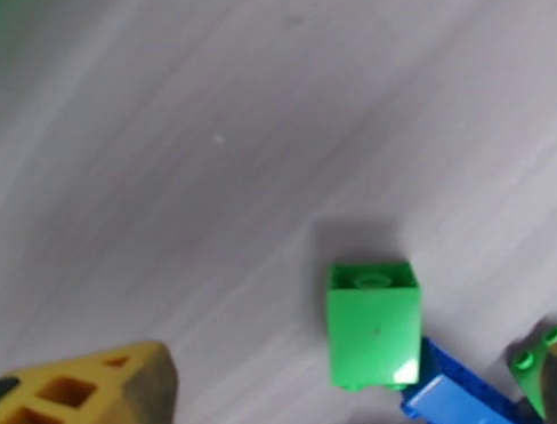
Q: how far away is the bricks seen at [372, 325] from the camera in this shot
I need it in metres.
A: Roughly 0.157 m from the viewpoint.
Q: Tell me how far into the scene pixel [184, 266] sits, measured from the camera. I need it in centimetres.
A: That's 19.7 cm.
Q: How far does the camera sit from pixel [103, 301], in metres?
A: 0.207 m.
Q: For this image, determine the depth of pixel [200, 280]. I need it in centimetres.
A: That's 19.7 cm.
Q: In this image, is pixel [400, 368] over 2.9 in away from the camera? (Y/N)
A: Y.
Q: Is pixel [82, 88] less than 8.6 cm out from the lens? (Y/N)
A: N.
